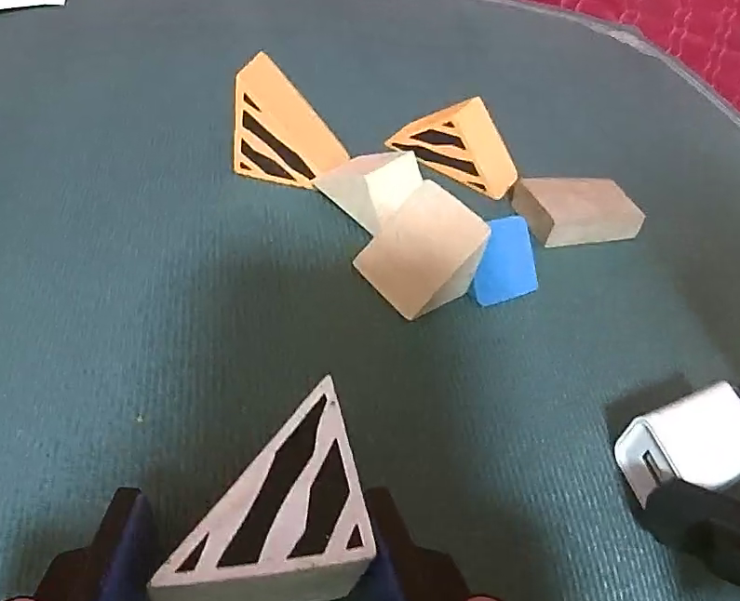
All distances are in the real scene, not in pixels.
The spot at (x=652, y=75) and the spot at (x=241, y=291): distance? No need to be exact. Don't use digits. nineteen inches
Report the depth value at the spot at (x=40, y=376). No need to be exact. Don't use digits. five inches
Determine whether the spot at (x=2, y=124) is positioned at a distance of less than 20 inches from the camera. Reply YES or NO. YES
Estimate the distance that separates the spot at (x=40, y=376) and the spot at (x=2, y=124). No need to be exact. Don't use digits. seven inches
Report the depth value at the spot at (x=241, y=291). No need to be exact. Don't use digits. seven inches
